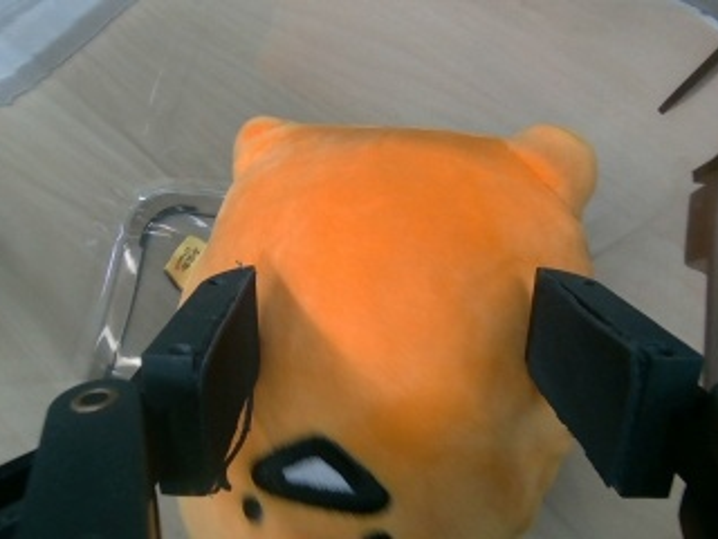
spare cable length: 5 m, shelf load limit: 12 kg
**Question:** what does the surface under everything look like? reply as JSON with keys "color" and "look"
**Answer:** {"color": "light beige-grey", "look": "wood grain"}

**Question:** I want to know how far the spot at x=194, y=461 is from the camera. (in meters) Reply in plain English.
**Answer:** The depth at the spot at x=194, y=461 is 0.07 m.

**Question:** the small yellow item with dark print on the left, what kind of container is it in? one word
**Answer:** Tray

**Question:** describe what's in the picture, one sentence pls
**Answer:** A soft orange plush with two small rounded ears sits between two black gripper fingers, with a clear plastic tray partly hidden behind it.

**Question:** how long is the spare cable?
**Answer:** The spare cable is 5 m long.

